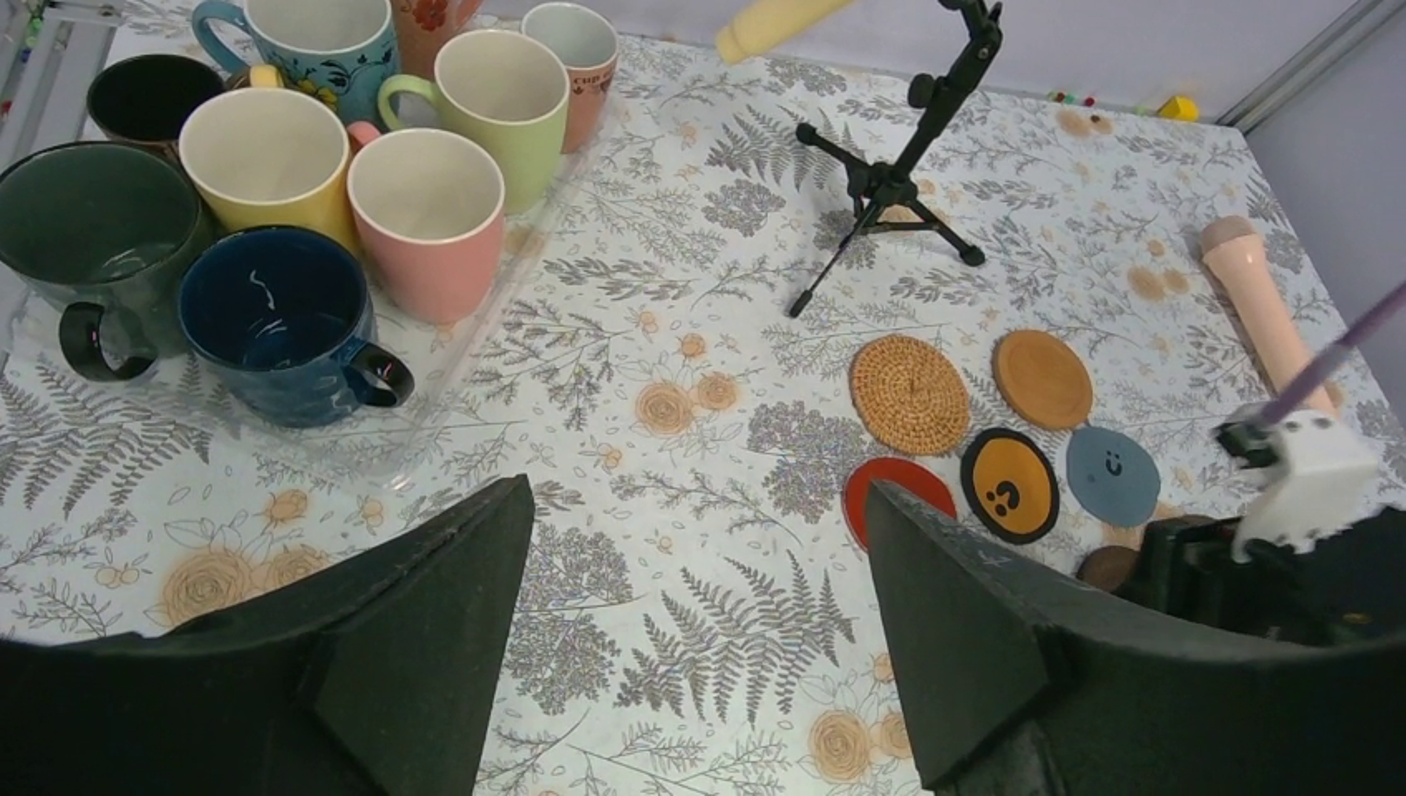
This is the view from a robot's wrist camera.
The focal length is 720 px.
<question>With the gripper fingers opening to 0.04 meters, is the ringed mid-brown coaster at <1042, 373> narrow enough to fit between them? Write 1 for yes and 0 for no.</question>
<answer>0</answer>
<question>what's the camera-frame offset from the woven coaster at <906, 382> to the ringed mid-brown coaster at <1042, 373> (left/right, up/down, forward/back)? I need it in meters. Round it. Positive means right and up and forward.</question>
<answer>(+0.12, +0.01, +0.04)</answer>
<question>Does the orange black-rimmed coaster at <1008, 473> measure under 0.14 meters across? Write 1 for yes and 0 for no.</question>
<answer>1</answer>
